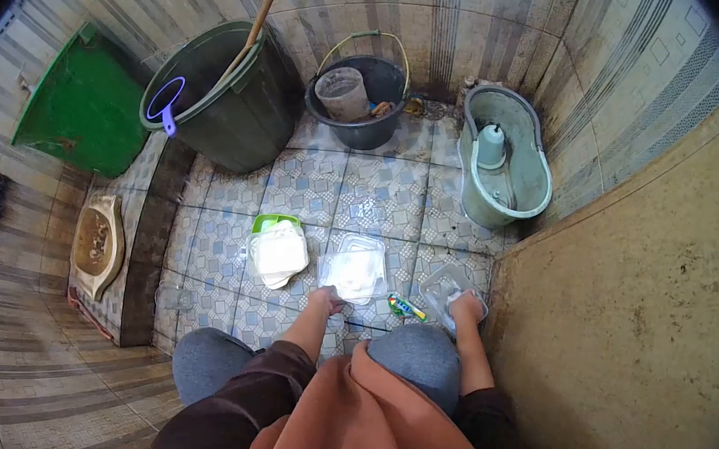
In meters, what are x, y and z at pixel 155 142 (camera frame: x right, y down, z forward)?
(-0.760, -0.330, 0.790)

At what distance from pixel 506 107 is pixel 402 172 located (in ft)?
1.266

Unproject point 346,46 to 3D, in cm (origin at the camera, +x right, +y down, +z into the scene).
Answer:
(-3.6, -54.2, 70.4)

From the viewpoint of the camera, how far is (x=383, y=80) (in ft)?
2.524

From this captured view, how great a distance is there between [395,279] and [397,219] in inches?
6.63

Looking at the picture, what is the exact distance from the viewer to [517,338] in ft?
1.303

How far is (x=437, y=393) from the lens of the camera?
1.003 feet

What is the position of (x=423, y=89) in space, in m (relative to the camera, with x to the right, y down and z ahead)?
(0.213, -0.456, 0.823)

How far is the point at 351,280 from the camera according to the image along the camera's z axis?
700 mm

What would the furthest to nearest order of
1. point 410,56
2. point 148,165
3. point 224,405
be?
1. point 148,165
2. point 410,56
3. point 224,405

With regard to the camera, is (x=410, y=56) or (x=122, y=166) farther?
(x=122, y=166)

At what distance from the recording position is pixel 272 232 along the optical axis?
731 mm

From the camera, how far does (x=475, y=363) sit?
1.325ft

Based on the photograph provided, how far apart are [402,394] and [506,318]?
1.059 ft

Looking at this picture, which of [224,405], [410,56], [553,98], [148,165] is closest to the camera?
[224,405]

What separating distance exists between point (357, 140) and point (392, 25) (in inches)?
14.81

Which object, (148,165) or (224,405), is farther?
(148,165)

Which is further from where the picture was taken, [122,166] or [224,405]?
[122,166]

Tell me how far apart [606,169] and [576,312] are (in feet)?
0.875

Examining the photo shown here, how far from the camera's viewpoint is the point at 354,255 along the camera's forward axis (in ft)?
2.287

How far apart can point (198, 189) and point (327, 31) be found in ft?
2.363

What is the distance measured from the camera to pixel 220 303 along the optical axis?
782mm

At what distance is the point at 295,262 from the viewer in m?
0.682
